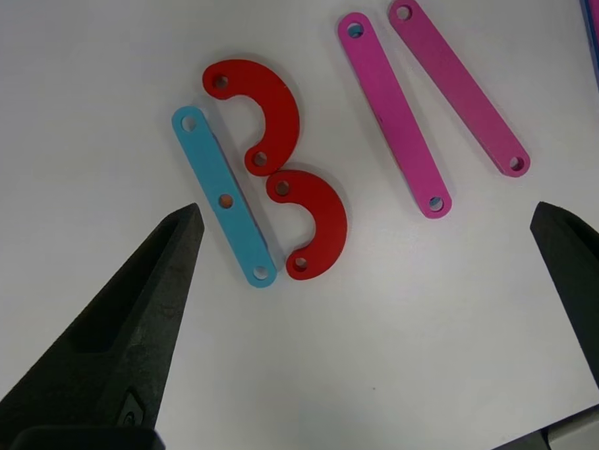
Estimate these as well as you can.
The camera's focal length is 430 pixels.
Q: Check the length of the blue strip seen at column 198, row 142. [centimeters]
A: Approx. 12.0 cm
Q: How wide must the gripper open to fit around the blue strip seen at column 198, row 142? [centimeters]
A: Approx. 2.1 cm
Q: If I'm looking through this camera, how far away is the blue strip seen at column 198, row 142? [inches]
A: Approx. 10.0 in
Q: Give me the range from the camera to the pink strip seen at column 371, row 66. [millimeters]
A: Approx. 247 mm
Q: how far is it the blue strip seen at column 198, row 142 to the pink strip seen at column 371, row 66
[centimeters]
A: Approx. 11.1 cm
